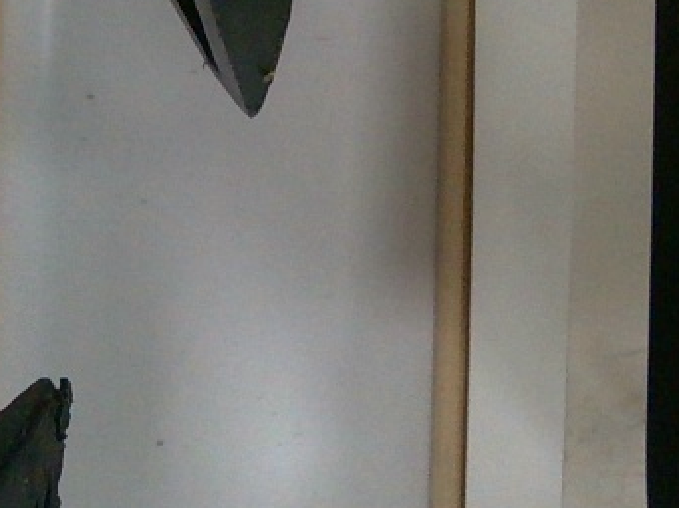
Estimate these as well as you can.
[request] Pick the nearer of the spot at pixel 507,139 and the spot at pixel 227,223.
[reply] the spot at pixel 227,223
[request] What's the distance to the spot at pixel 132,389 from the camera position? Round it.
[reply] 0.23 m
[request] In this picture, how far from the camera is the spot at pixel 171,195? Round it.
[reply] 0.24 m
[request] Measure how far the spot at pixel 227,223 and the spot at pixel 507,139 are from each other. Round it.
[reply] 0.12 m
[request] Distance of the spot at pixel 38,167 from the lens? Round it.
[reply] 0.21 m
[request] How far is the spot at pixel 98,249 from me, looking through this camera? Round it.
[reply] 0.22 m
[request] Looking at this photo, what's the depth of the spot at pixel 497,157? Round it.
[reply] 0.31 m
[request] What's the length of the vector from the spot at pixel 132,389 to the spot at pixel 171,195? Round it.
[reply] 0.06 m
